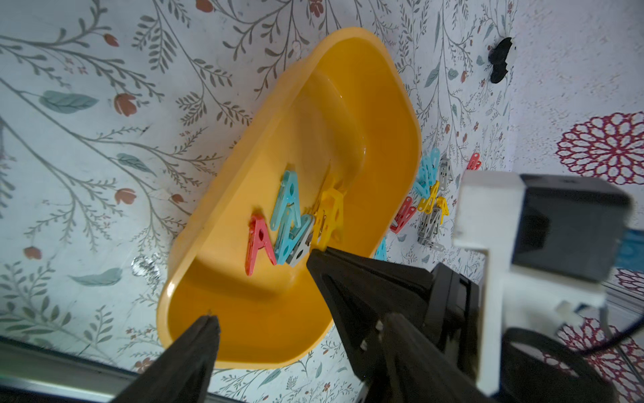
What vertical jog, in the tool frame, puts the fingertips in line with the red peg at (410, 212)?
Down by 3.8 in.
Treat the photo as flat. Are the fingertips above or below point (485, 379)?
Above.
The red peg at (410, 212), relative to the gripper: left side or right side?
Right.
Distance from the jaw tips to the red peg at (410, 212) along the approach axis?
10.2 in.
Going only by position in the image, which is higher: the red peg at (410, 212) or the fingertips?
The red peg at (410, 212).
